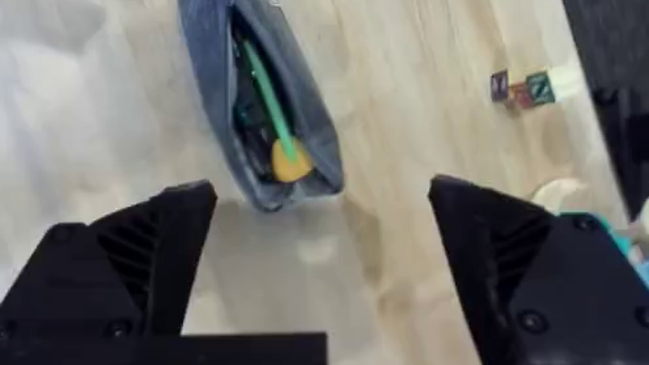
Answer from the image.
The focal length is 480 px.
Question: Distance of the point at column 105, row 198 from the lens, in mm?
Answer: The camera is 418 mm from the point at column 105, row 198.

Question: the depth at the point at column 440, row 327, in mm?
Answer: 498 mm or so.

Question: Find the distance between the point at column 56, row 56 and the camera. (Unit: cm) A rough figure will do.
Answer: Looks like 40 cm.

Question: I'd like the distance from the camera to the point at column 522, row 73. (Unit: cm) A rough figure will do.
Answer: About 51 cm from the camera.

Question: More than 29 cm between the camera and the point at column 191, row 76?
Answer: Yes

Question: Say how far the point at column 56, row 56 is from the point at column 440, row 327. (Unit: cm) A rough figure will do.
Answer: approx 44 cm

